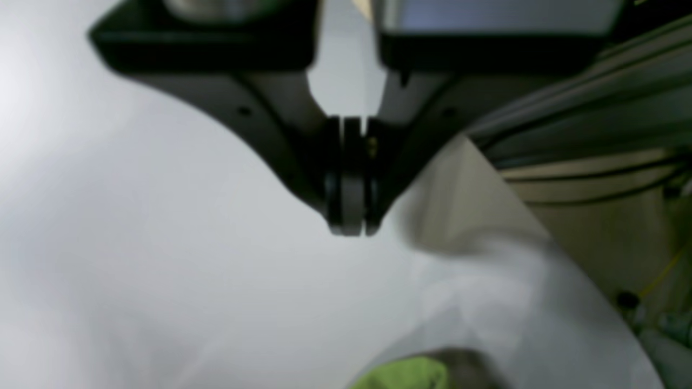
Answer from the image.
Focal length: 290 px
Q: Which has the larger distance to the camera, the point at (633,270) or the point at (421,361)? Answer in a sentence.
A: Out of the point at (633,270) and the point at (421,361), the one further from the camera is the point at (633,270).
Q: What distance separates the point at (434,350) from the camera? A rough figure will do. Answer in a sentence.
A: The distance from the camera to the point at (434,350) is 173 millimeters.
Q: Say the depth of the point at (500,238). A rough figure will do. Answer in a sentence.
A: The point at (500,238) sits 186 millimeters from the camera.
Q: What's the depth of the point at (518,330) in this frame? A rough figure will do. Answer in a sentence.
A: Measured from the camera, the point at (518,330) is 188 millimeters away.
